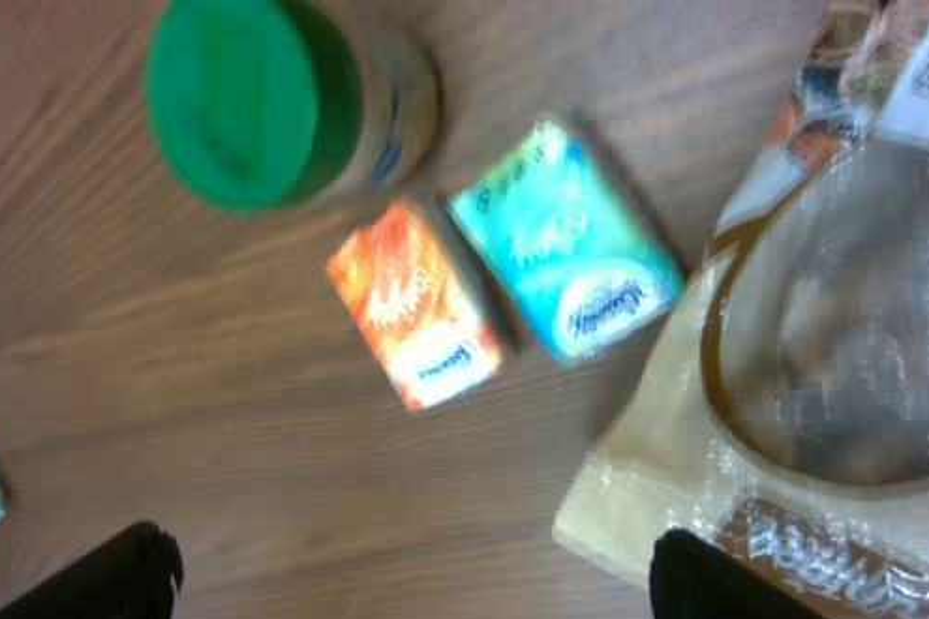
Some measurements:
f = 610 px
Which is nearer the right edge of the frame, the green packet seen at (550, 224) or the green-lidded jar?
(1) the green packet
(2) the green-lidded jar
(1) the green packet
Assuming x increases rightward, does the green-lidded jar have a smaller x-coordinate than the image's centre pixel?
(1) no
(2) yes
(2) yes
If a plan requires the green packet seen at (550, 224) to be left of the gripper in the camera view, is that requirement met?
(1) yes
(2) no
(2) no
